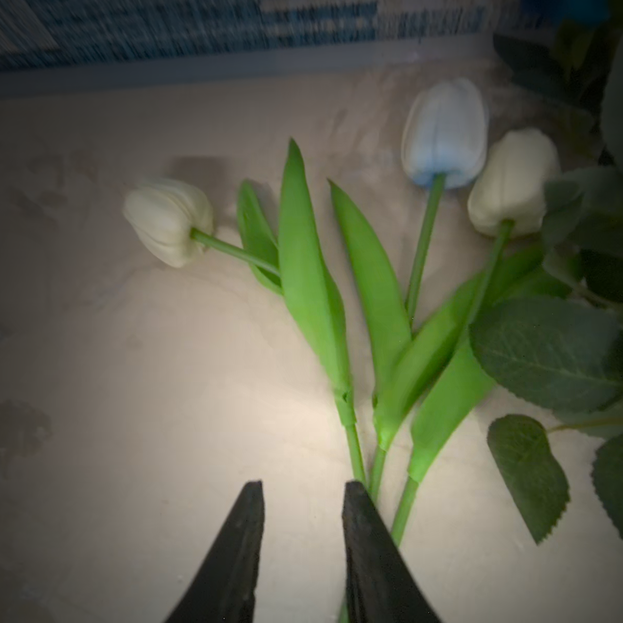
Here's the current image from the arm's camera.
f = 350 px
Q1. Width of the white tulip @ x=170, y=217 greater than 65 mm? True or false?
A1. false

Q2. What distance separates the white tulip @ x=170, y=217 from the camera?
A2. 155 mm

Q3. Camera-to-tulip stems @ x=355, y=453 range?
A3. 153 mm

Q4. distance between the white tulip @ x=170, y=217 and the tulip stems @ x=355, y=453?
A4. 126 mm

